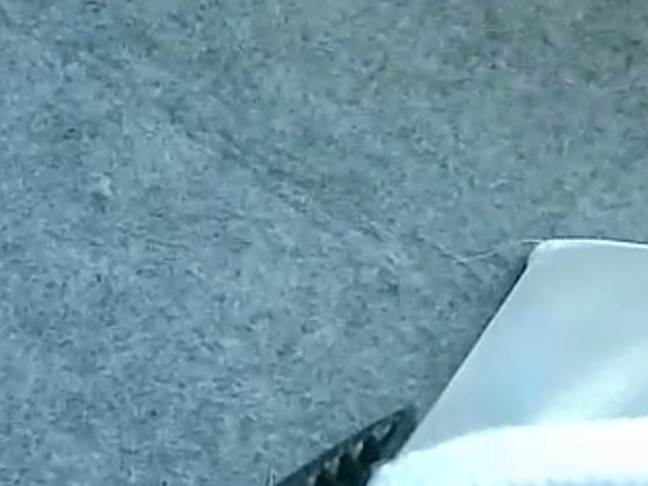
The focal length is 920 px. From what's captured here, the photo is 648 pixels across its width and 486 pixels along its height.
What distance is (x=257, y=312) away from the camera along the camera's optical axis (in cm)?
28.6

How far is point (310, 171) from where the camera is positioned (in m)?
0.300

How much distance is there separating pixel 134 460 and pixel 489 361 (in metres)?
0.106

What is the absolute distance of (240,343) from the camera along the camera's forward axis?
28.3 cm

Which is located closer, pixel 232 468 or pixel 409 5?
pixel 232 468

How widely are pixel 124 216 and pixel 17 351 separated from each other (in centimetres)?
5.0

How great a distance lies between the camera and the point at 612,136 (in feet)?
0.997

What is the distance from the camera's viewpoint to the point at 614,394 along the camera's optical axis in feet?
0.846

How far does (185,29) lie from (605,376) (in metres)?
0.173

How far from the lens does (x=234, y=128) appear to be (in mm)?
304

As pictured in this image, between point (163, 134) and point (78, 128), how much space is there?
0.99 inches

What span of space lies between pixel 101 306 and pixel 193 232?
0.114 feet

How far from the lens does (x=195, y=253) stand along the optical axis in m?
0.292

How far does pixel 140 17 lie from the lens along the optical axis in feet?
1.033

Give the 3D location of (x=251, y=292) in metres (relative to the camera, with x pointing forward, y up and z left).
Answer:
(0.288, -0.015, 0.022)

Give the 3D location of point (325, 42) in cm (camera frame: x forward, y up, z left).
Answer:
(31.3, 6.6, -0.1)

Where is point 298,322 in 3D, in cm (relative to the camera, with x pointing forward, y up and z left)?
(28.5, -2.4, 0.8)

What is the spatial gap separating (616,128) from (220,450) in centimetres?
16.5

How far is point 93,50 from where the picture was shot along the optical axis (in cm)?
31.1
